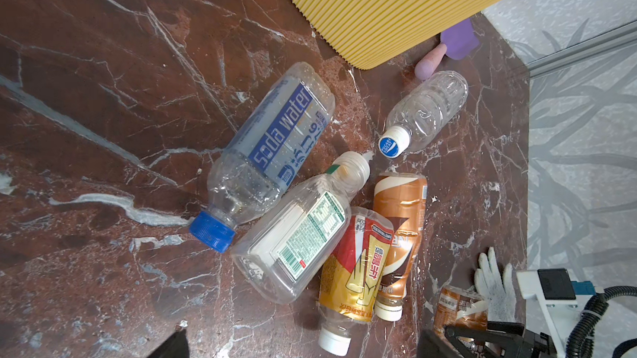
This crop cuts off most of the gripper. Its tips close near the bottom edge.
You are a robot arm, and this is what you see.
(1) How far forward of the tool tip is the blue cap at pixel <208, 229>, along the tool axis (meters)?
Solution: 0.097 m
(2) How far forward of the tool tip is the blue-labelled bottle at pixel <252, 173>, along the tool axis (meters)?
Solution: 0.116 m
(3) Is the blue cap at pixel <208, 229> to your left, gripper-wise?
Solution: yes
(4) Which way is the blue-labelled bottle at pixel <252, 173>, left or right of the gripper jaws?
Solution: left
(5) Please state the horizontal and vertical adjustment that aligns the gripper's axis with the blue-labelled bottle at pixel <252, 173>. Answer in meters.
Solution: left 0.035 m, up 0.022 m
